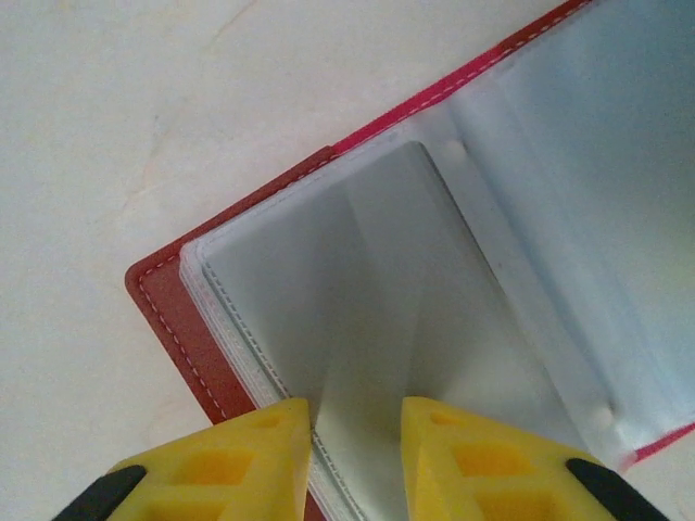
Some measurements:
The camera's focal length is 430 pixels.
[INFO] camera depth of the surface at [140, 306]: 4.2 inches
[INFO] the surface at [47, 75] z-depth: 4.0 inches
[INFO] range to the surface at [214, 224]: 4.0 inches
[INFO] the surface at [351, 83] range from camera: 3.9 inches
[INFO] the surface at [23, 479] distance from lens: 4.4 inches
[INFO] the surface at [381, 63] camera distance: 3.9 inches
